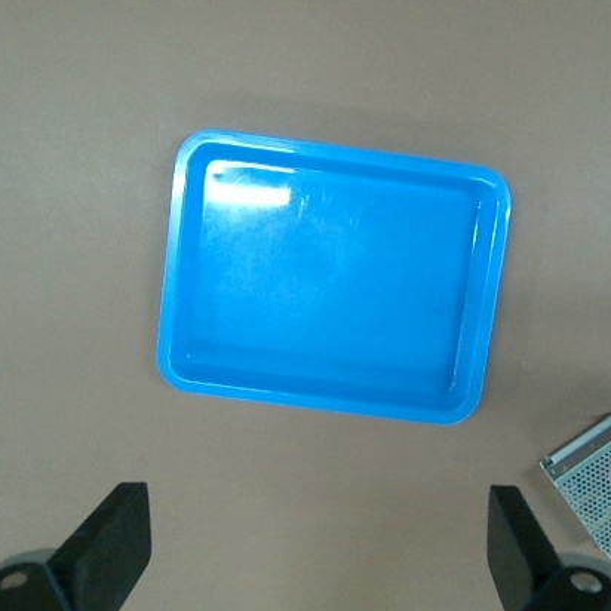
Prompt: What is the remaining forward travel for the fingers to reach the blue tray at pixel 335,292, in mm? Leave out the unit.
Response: 446

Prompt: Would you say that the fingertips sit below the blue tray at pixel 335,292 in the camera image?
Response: yes

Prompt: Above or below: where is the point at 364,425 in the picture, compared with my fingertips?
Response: above

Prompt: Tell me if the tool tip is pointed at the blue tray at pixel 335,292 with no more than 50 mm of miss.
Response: yes

